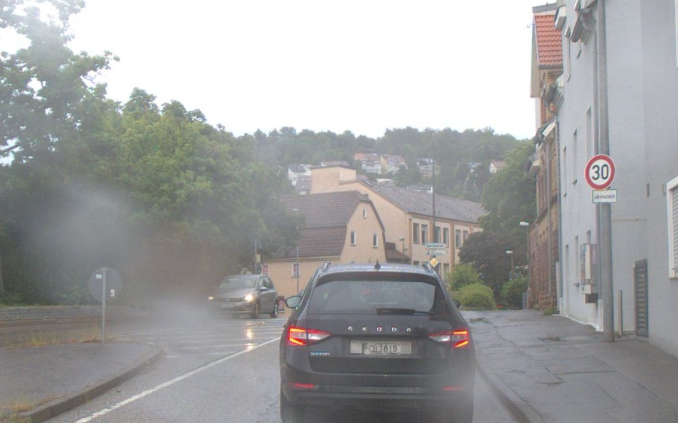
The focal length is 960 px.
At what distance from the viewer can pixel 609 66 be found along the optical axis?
2072cm

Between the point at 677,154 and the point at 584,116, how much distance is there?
31.8 ft

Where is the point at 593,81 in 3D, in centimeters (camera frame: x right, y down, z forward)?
(573, -279, 2217)

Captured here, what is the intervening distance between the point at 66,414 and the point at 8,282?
2123 centimetres

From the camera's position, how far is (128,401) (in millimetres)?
9936

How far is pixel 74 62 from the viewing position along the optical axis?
97.9ft

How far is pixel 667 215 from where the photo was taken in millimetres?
15018

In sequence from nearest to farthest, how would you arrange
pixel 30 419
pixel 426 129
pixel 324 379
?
1. pixel 324 379
2. pixel 30 419
3. pixel 426 129

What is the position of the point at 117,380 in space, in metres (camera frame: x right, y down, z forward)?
(-2.62, 1.91, 11.25)

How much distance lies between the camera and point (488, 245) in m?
75.1

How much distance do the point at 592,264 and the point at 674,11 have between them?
771 centimetres

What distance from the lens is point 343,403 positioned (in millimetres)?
7720

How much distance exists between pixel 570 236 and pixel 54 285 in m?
15.3

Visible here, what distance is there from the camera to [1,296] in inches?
1108

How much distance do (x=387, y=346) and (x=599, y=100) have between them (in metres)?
14.5

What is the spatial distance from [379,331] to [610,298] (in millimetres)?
13552

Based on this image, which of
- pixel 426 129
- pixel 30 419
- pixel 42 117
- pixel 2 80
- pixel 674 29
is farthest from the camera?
pixel 426 129

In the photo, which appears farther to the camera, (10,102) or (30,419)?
(10,102)

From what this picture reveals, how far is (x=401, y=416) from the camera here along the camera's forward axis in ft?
24.9

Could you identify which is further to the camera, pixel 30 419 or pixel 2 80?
pixel 2 80

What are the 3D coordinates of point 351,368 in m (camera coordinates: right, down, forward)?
(0.10, 1.20, 7.68)

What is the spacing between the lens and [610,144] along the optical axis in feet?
67.5

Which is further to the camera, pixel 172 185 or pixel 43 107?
pixel 172 185
